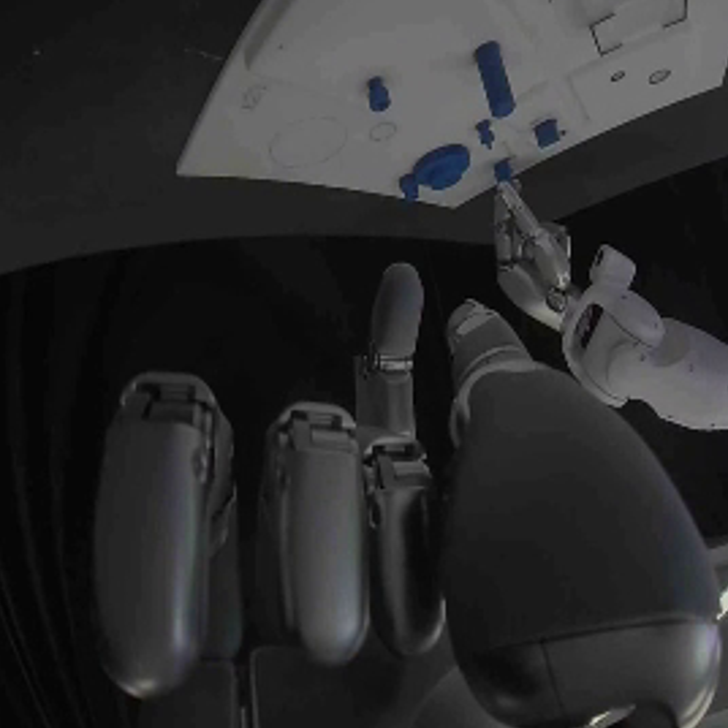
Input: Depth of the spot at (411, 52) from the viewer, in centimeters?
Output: ~18.8 cm.
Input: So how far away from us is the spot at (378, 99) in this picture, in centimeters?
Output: ~20.3 cm.
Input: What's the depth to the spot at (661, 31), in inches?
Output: ~6.9 in.
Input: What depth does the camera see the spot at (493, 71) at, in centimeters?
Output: ~18.8 cm.
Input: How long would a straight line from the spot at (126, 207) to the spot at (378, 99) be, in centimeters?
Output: ~22.1 cm.
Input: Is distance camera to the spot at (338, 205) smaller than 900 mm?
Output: Yep.
